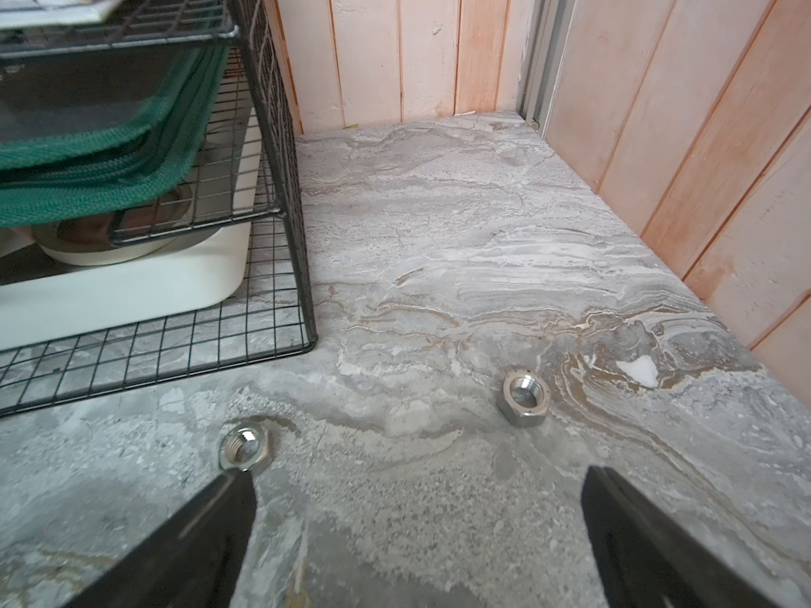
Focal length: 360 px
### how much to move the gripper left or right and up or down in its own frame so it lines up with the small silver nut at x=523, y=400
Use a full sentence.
The sideways and vertical offset from the gripper's axis to the small silver nut at x=523, y=400 is 5.2 centimeters right and 4.9 centimeters down.

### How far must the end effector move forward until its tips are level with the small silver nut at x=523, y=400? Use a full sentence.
Along the gripper's pointing direction, the small silver nut at x=523, y=400 lies ahead of the fingertips by 8.2 centimeters.

